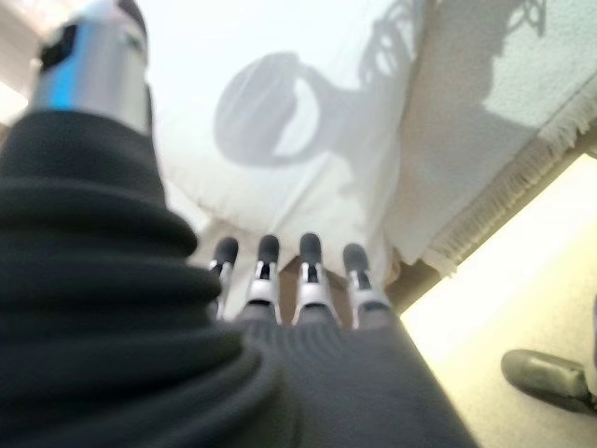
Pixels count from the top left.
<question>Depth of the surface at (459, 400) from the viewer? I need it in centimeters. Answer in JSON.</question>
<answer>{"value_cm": 47.6}</answer>
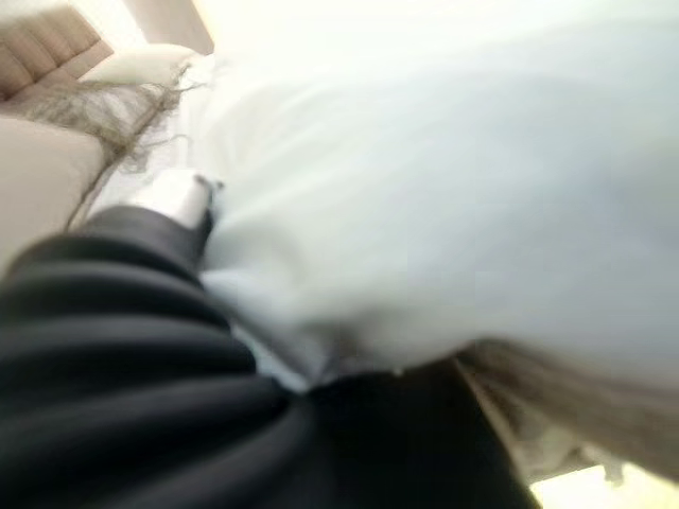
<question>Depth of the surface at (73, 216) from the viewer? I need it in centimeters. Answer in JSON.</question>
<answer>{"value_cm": 66.4}</answer>
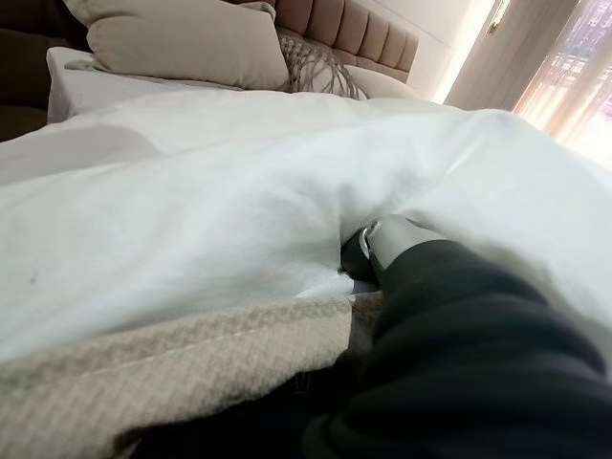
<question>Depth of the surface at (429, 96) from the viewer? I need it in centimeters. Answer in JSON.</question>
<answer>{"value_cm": 240.6}</answer>
